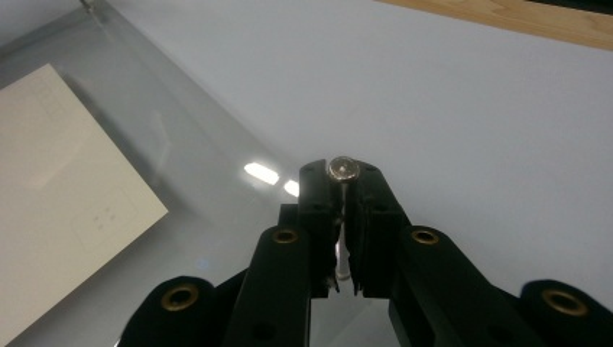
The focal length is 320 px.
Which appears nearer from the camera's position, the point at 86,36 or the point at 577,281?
the point at 577,281

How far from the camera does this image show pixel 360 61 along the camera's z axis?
227 mm

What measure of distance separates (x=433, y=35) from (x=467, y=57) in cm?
3.3

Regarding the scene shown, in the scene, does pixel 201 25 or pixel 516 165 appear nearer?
pixel 516 165

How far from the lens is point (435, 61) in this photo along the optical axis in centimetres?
22.1

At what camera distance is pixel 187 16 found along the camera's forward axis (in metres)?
0.28

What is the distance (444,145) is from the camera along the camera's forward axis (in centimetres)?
18.0

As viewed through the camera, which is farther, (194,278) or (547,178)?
(547,178)

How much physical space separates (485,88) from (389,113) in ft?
0.22

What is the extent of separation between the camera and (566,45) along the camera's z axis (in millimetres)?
218

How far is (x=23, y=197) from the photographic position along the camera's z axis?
0.18m

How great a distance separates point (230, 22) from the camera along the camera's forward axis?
27.0 cm

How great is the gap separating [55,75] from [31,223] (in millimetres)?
137

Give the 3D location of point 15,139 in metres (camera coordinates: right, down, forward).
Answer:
(-0.197, -0.023, 0.211)

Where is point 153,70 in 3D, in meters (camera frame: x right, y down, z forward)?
(-0.118, -0.080, 0.242)

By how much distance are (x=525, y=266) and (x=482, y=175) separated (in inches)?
1.93

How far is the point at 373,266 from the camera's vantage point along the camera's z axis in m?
0.08

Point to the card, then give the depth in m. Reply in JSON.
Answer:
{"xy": [65, 195], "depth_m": 0.182}
